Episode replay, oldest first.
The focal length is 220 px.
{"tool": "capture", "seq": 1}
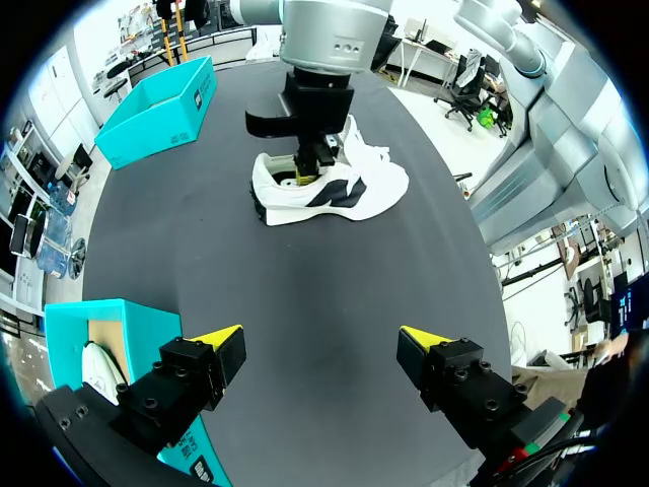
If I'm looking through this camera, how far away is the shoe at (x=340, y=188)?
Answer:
Roughly 12.7 inches.
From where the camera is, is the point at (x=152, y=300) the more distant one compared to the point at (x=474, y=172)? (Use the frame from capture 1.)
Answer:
No.
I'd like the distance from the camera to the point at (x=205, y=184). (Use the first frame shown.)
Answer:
Roughly 14.9 inches.
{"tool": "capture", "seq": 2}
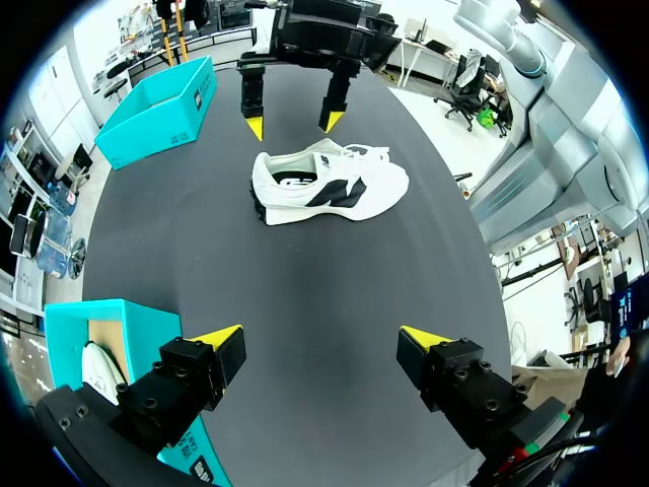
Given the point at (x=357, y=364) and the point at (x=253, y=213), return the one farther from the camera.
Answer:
The point at (x=253, y=213).
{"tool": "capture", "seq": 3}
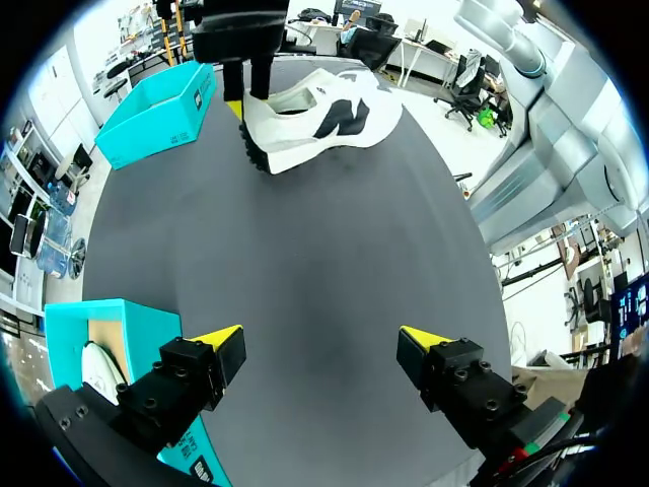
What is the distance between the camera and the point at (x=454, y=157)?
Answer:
Roughly 68.2 inches.
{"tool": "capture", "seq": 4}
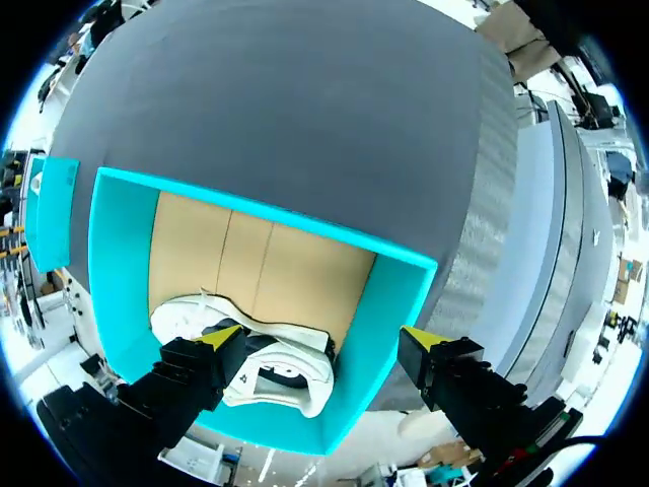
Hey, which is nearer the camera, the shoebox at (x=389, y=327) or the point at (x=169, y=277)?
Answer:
The shoebox at (x=389, y=327).
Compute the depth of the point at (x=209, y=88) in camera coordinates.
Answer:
Roughly 9.7 inches.
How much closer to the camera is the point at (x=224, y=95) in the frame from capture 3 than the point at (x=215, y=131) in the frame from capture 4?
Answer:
2.8 inches.
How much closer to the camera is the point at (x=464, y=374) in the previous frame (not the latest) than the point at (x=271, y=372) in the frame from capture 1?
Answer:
8.4 inches.
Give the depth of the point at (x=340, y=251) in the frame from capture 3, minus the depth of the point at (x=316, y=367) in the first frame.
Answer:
2.9 inches.
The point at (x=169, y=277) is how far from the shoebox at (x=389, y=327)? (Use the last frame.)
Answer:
Roughly 12.9 inches.
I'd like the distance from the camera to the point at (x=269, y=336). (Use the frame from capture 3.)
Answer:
Roughly 11.6 inches.
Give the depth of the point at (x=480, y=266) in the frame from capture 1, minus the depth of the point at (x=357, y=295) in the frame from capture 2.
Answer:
2.1 inches.
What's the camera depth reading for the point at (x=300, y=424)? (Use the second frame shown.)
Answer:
Roughly 9.7 inches.
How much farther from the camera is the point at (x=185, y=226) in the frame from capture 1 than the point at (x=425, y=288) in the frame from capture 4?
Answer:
7.3 inches.
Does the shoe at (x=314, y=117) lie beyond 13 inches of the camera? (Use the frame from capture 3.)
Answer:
No.
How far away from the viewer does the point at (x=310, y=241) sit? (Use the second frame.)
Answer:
Roughly 14.2 inches.
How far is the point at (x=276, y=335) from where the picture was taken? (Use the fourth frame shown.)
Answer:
Roughly 10.7 inches.
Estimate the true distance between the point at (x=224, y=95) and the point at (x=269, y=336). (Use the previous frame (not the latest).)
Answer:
Roughly 13.1 inches.
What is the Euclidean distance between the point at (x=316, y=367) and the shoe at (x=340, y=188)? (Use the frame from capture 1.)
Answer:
Roughly 10.9 inches.
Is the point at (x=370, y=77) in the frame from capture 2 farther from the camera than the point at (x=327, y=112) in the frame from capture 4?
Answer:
Yes.
